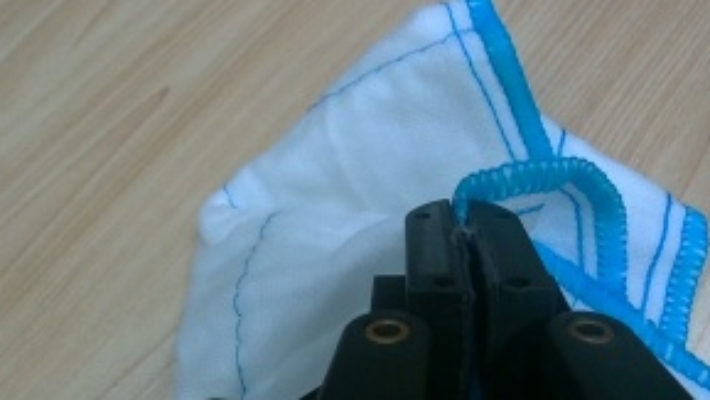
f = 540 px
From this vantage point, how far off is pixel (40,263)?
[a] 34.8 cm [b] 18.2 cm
b

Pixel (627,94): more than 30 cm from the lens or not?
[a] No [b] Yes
a

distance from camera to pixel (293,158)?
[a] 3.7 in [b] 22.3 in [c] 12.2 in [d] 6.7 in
d

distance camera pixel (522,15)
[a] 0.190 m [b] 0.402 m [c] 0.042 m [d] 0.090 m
a

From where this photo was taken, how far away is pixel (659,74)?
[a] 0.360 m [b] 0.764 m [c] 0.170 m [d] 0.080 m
c

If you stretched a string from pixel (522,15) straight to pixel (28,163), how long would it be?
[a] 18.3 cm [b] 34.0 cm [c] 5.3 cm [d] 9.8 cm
a

